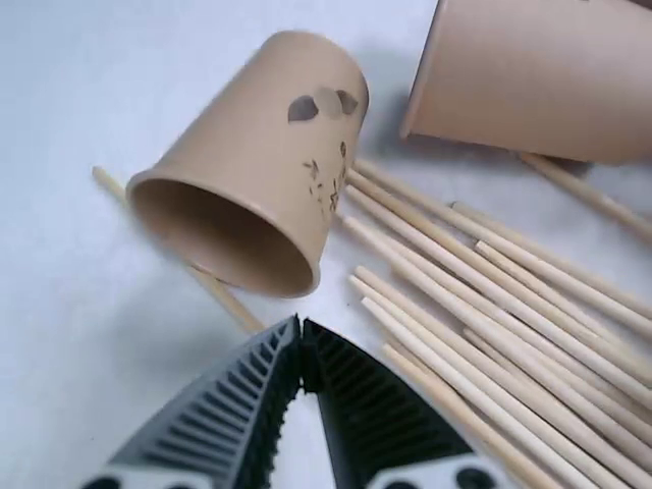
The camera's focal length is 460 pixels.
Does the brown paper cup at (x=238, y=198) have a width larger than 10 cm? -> no
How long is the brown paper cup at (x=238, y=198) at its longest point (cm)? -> 9.2 cm
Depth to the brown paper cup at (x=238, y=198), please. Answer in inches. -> 4.9 in
